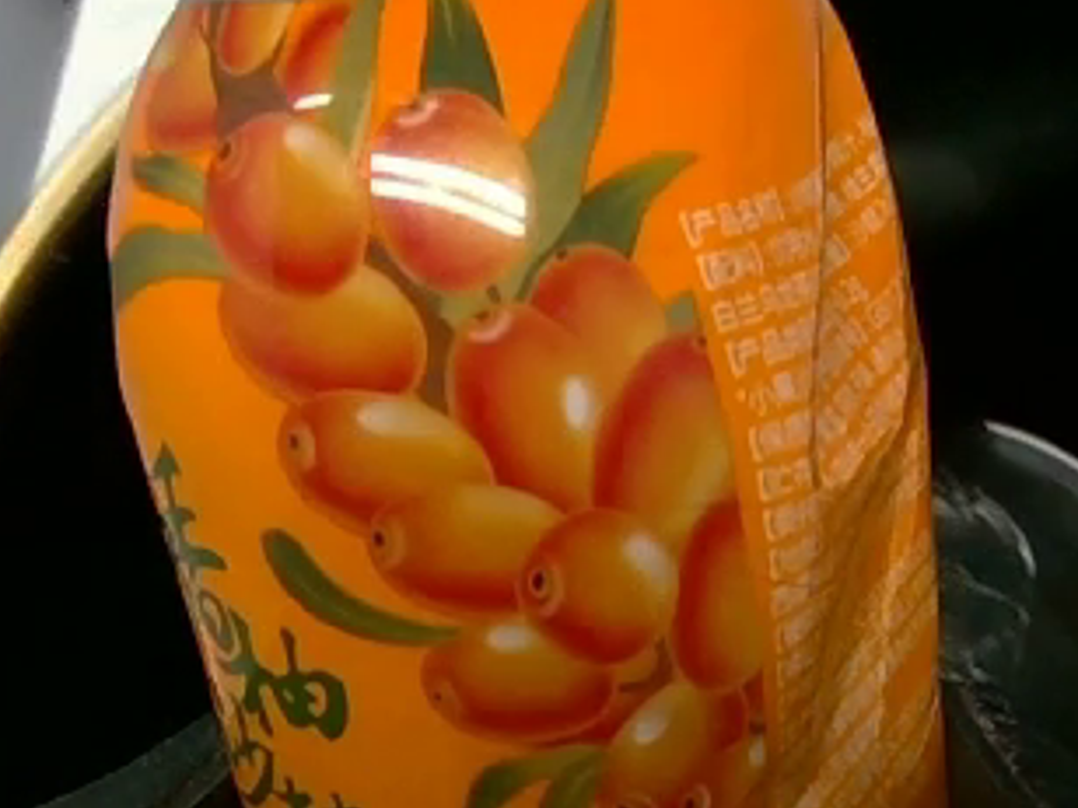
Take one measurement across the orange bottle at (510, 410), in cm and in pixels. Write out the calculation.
True size ≈ 5.5 cm
Edge pixels: (141, 437), (923, 381)
Size in pixels = sqrt((923 - 141)^2 + (437 - 381)^2) = 784 px
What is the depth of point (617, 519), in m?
0.086
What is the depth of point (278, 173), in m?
0.082
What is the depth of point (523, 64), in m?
0.081
